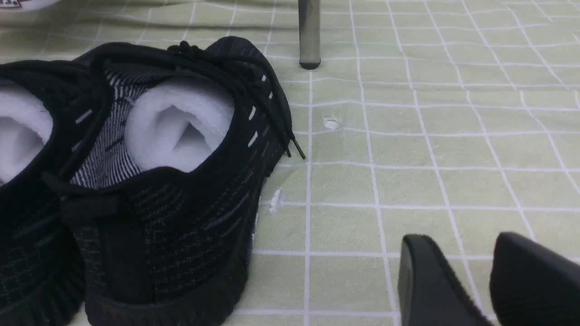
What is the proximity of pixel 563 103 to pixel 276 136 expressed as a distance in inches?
11.14

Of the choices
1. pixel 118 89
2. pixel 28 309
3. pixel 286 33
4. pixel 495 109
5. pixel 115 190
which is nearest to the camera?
pixel 115 190

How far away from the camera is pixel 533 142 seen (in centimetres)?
35.6

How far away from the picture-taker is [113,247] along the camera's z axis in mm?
193

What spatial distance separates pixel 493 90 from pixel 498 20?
0.161 metres

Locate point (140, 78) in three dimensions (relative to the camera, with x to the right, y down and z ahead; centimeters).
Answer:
(-9.7, -5.6, 25.2)

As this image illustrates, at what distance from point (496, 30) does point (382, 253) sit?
0.368 metres

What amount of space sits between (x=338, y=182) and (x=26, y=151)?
21.4 cm

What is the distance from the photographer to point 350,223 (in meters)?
0.297

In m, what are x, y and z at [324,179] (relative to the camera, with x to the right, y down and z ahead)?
(0.020, 0.007, 0.329)

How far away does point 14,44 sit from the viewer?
0.476 metres

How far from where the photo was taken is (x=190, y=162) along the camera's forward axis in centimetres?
28.4

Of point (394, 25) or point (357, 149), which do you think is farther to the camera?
point (394, 25)

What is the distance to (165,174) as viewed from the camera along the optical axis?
0.176 m

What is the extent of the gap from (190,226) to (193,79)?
0.098 meters

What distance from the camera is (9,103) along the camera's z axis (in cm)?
24.1

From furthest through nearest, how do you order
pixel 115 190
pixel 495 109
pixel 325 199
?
pixel 495 109, pixel 325 199, pixel 115 190

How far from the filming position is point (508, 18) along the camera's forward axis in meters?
0.522

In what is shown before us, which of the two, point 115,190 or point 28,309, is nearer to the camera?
point 115,190

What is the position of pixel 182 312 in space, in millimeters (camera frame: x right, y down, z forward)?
(-59, 72, 210)

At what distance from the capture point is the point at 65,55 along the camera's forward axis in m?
0.454

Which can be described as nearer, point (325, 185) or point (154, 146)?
point (154, 146)

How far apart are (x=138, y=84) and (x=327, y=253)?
16.3 centimetres
